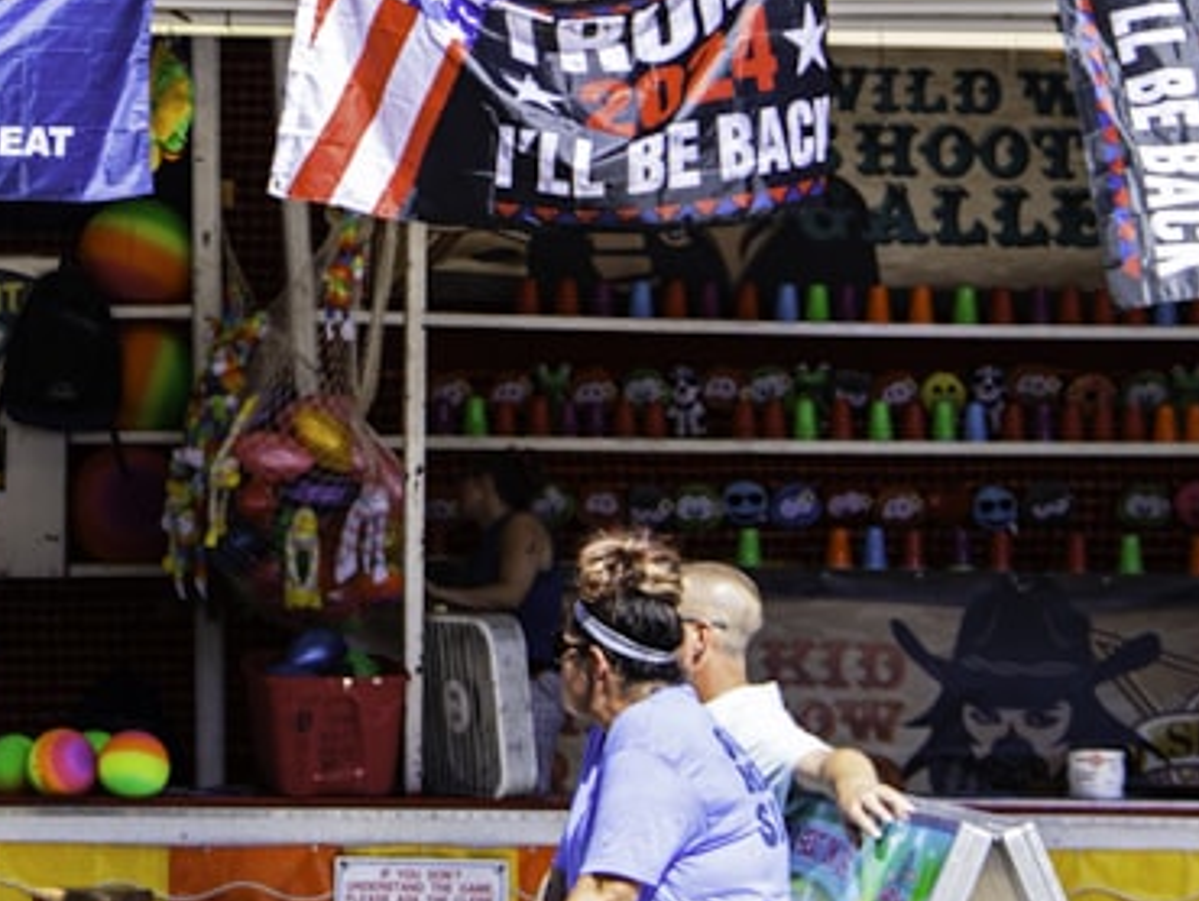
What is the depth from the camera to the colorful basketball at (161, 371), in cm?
1396.1
